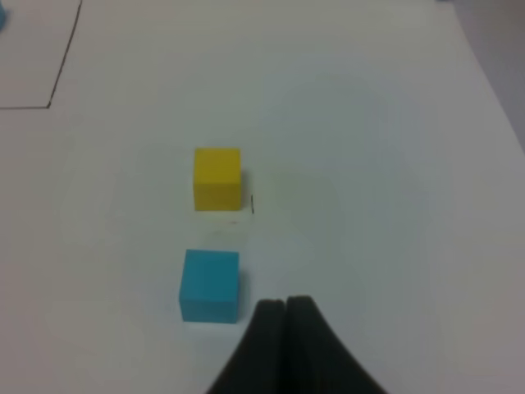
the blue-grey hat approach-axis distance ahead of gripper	not in this picture
